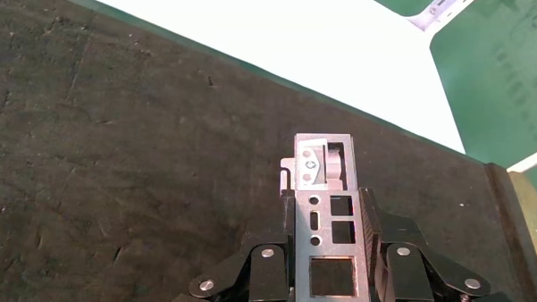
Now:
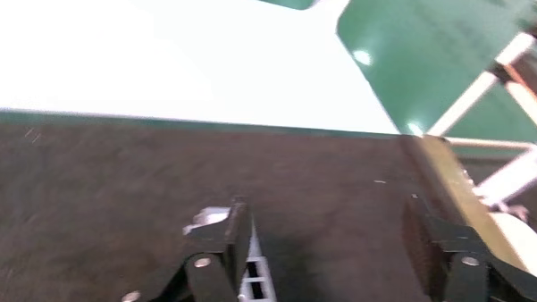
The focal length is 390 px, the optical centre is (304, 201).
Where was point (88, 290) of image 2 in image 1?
[146, 217]
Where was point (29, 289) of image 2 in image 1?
[87, 195]
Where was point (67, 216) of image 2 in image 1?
[145, 132]
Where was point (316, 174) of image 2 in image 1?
[401, 175]
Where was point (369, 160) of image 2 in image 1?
[455, 178]
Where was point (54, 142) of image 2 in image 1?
[152, 53]
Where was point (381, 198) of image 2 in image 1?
[460, 222]
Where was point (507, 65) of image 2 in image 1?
out of view
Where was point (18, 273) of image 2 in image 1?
[80, 174]
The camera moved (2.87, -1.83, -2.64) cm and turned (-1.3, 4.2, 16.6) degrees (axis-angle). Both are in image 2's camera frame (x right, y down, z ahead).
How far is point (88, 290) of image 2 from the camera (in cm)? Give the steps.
Match in image 1: (146, 217)
Lens distortion: small
Corrected for the turn = (146, 217) rotated by (1.3, -4.2, -16.6) degrees = (123, 259)
Disparity in x = 123 − 88 = 35 px
Pixels from centre = 123 − 304 = -181 px
Depth = (focal length × move right − pixels from centre × move ahead) ÷ disparity = (390 × 2.87 − (-181) × (-2.64)) ÷ 35 = (1119.3 − 477.84) ÷ 35 = 641.46 ÷ 35 = 18.3 cm
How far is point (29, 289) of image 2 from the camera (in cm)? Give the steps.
Match in image 1: (87, 195)
Lens distortion: small
Corrected for the turn = (87, 195) rotated by (1.3, -4.2, -16.6) degrees = (55, 255)
Disparity in y = 255 − 289 = -34 px
Pixels from centre = 255 − 201 = 54 px
Depth = (focal length × move down − pixels from centre × move ahead) ÷ disparity = (390 × (-1.83) − 54 × (-2.64)) ÷ (-34) = (-713.7 − (-142.56)) ÷ (-34) = -571.14 ÷ (-34) = 16.8 cm
